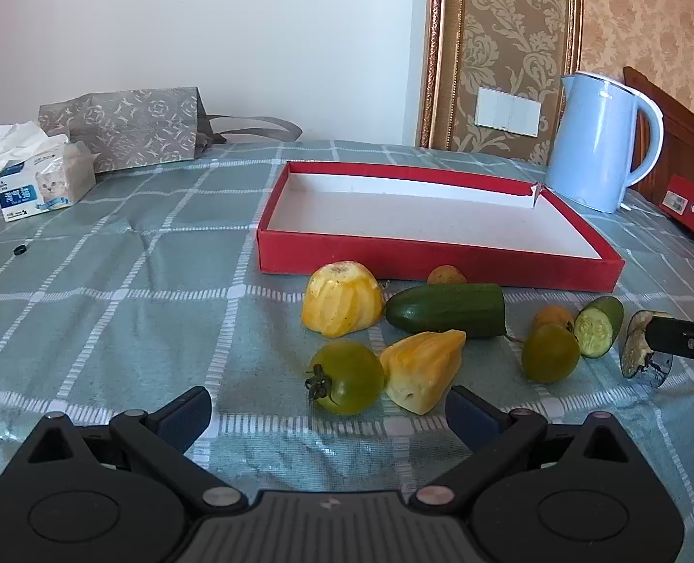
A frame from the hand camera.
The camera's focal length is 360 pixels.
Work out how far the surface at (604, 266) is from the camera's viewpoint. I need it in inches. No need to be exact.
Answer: 10 in, roughly.
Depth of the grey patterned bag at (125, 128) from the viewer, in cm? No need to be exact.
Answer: Roughly 44 cm.
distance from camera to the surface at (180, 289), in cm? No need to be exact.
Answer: I'd say 24 cm.
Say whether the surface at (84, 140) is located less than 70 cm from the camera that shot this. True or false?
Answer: true
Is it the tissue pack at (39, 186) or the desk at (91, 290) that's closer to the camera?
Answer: The desk is closer.
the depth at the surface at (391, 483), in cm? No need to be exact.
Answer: It's about 13 cm away.
